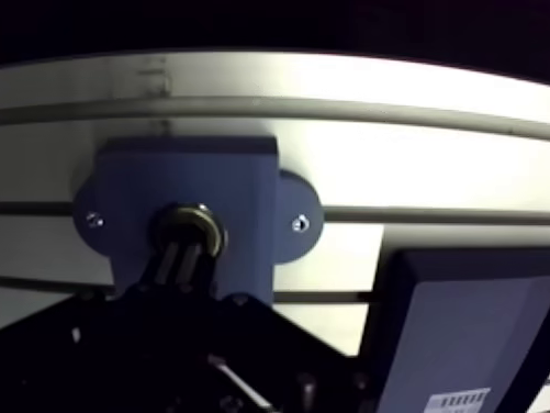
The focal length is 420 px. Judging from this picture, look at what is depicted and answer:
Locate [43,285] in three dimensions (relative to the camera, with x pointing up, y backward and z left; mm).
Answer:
(-46, -217, 136)

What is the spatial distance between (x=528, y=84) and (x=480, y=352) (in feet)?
0.548

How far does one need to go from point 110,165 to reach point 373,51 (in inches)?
4.76

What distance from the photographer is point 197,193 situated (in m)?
0.168

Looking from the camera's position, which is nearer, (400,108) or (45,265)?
(400,108)

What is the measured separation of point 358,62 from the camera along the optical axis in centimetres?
16.8

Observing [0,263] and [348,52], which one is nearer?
[348,52]

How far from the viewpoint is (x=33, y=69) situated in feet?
0.531

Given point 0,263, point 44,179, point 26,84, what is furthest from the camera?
point 0,263

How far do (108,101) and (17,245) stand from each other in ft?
0.328

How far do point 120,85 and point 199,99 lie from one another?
0.117 ft

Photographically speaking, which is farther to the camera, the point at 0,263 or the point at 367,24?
the point at 0,263

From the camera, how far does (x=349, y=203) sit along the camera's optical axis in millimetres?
195

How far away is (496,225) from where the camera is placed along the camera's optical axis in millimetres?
205

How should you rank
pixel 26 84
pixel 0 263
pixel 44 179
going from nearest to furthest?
1. pixel 26 84
2. pixel 44 179
3. pixel 0 263

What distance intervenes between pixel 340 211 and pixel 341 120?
0.153 feet

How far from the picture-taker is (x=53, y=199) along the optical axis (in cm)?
19.0

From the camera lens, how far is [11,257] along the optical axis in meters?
0.205

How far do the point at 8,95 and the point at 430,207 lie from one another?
21.2cm

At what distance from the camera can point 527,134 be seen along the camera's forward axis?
18.8cm

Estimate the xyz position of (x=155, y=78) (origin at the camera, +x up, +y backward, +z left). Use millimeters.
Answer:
(55, -168, 50)

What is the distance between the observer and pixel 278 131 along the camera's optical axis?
180mm

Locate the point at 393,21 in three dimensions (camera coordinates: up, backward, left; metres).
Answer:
(0.080, -0.164, -0.052)
